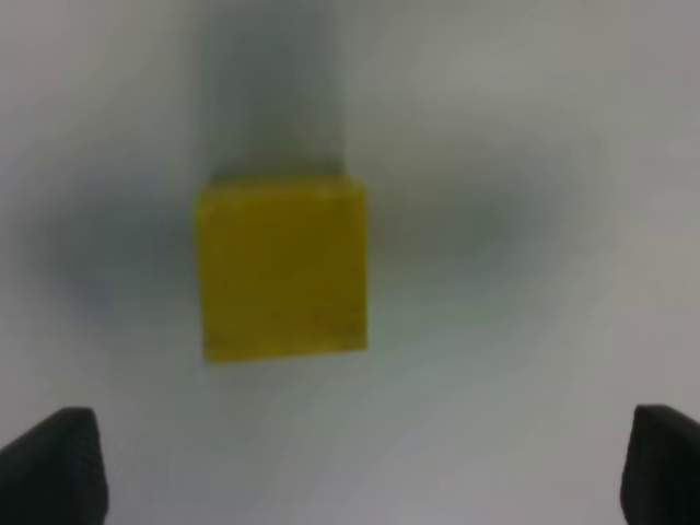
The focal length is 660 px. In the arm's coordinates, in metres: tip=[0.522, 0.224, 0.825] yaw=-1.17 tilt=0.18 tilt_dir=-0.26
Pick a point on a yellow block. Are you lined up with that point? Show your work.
Yellow block: at (282, 278)
Spot straight below the gripper: (348, 343)
Error right in the image ≈ -0.016 m
Error up in the image ≈ 0.018 m
Image right, in the arm's axes = (cos(yaw), sin(yaw)) = (cos(-1.17), sin(-1.17)) = (0.390, -0.921)
Image up, in the arm's axes = (-sin(yaw), cos(yaw)) = (0.921, 0.390)
Move = error right * image right + error up * image up = -0.016 * (0.390, -0.921) + 0.018 * (0.921, 0.390) = (0.010, 0.022) m
New position = tip + move = (0.522, 0.224) + (0.010, 0.022) = (0.532, 0.246) m
Length of the move = sqrt(0.010^2 + 0.022^2) = 0.024 m
Lined up (within 0.02 m)? 0.024 >= 0.02, so no
